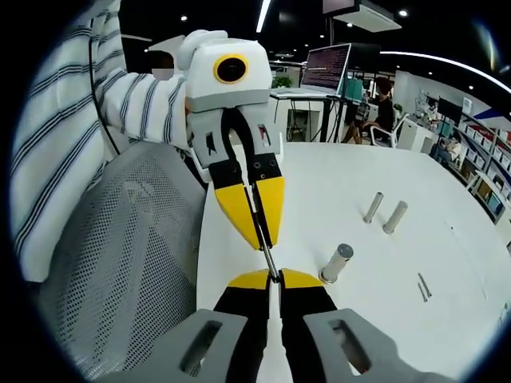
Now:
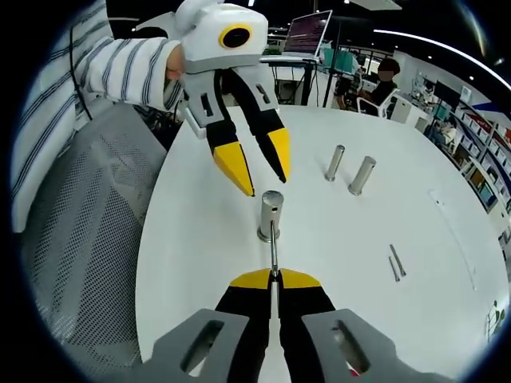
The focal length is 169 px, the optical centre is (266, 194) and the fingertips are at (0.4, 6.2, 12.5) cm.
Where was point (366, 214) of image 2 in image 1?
[398, 250]
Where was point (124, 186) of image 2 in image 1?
[164, 226]
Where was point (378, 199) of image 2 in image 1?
[406, 235]
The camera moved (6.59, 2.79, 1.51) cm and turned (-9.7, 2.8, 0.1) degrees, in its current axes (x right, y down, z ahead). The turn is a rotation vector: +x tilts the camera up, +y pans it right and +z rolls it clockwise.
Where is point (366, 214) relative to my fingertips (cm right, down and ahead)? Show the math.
Match in image 1: (398, 250)
Lens distortion: too large to triangulate
Depth ≈ 22.0 cm
Right of the camera ≈ 14.9 cm
Down from the camera ≈ 2.9 cm
Offset = (right, down, depth) - fingertips = (14.9, 2.9, 22.0) - (0.4, 6.2, 12.5) = (14.5, -3.3, 9.5) cm
If I closed now, would that point be between the fingertips? no
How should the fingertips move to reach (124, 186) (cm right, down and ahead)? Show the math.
Match in image 1: (164, 226)
Lens distortion: too large to triangulate
Depth ≈ 20.5 cm
Right of the camera ≈ -23.4 cm
Down from the camera ≈ -1.4 cm
Offset = (right, down, depth) - fingertips = (-23.4, -1.4, 20.5) - (0.4, 6.2, 12.5) = (-23.8, -7.6, 8.0) cm
If I closed now, would that point be between the fingertips? no
